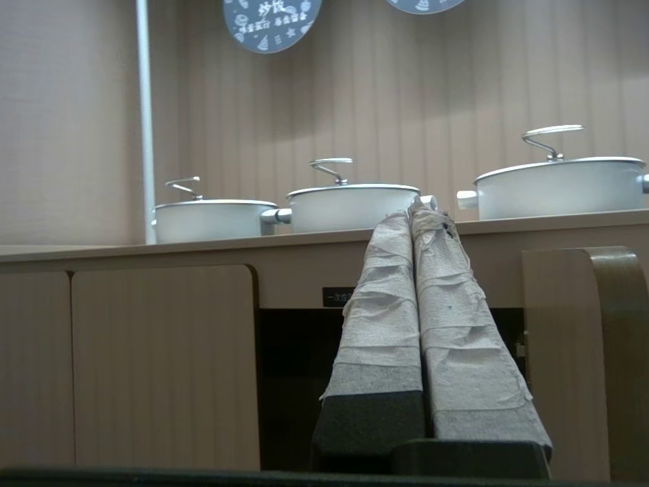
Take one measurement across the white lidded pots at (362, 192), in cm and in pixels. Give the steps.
True size ≈ 30.2 cm
Opposite edges: (287, 197), (417, 189)
Apparent size = √((417 − 287)² + (197 − 189)²) = 130 px
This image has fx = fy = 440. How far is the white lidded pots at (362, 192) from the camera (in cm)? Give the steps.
Distance = focal length × true size ÷ apparent size = 440 × 30.2 ÷ 130 = 102.2 cm
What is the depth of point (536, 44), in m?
1.164
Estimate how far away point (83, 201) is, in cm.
133.5
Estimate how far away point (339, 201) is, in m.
0.962
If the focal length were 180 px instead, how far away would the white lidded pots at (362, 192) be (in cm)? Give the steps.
Distance = focal length × true size ÷ apparent size = 180 × 30.2 ÷ 130 = 41.8 cm
